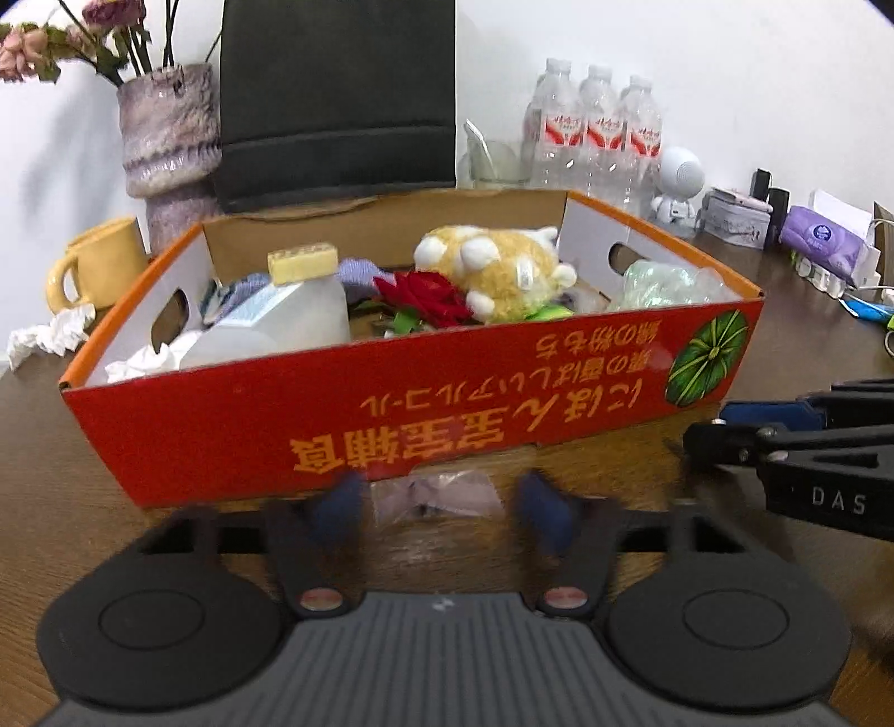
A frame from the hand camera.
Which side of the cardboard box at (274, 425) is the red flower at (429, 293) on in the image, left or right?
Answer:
Right.
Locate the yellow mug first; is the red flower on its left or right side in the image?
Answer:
Right.
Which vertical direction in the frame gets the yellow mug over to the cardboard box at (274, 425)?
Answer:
Down.
